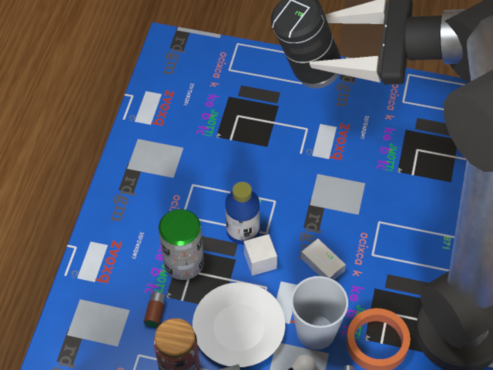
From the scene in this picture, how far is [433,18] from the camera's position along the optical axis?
1548mm

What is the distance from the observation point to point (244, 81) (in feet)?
6.390

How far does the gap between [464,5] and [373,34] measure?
0.446 m

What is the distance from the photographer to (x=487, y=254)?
1405mm

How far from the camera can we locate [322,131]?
1.885m

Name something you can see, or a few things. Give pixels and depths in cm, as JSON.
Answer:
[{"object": "battery", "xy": [155, 309], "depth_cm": 166.9}]

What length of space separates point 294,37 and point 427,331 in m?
0.496

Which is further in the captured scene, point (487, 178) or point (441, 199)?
point (441, 199)

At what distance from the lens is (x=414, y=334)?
1670 mm

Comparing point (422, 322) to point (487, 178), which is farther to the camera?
point (422, 322)

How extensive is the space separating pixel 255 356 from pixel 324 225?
27.0 centimetres

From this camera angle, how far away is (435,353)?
1617mm

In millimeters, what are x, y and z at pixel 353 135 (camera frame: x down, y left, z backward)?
(-88, -191, -1880)

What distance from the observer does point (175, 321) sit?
155.7 cm

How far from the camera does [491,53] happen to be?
4.370 ft

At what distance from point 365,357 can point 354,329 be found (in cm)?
4.9

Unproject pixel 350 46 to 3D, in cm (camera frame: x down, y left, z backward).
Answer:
(-35.6, -26.9, -272.6)

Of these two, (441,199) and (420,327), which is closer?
(420,327)
